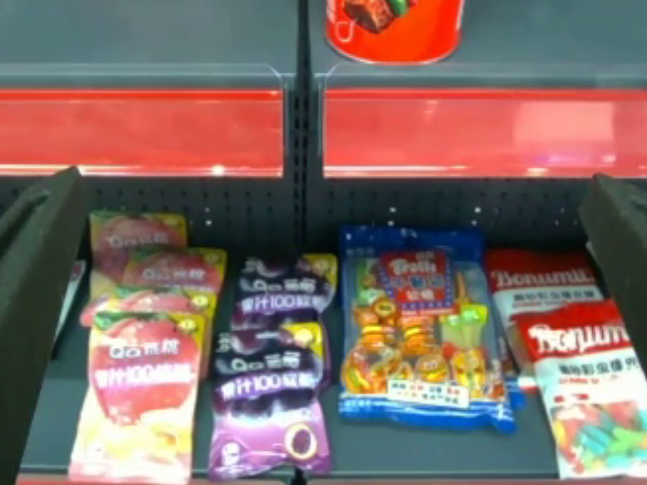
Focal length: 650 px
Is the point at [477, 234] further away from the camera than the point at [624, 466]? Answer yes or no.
yes

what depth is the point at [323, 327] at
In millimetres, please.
~675 mm

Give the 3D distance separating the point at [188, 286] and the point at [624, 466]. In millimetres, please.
~453 mm

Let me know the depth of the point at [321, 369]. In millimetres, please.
~641 mm

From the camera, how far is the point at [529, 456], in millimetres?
~605 mm

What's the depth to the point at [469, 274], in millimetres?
~704 mm

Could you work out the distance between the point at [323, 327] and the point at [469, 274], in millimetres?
~170 mm

